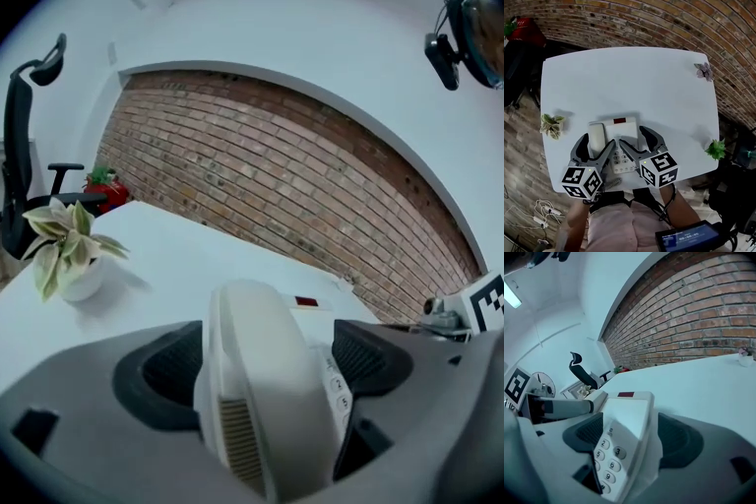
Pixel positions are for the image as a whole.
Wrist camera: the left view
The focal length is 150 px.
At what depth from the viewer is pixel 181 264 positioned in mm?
234

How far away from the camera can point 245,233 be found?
28.98 inches

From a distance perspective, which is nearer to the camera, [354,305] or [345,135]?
[354,305]

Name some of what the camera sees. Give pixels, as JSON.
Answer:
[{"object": "handset", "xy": [261, 379]}]

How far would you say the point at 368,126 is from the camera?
15.81 inches

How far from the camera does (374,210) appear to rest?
0.550m

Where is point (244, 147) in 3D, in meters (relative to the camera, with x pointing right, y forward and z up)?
(-0.046, 0.626, 0.500)

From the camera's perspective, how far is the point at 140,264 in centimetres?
18.8

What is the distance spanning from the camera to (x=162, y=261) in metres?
0.216

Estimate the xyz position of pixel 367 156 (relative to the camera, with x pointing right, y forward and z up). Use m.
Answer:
(0.521, 0.492, 0.445)

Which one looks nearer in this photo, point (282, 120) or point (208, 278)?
point (208, 278)

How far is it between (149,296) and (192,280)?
6.7 cm

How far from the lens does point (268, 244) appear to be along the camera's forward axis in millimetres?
723

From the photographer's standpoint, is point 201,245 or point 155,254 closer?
point 155,254

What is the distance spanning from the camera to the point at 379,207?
538mm

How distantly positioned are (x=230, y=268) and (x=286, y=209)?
18.79 inches

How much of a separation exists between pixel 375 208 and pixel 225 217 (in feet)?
2.435

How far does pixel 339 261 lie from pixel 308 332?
649 mm
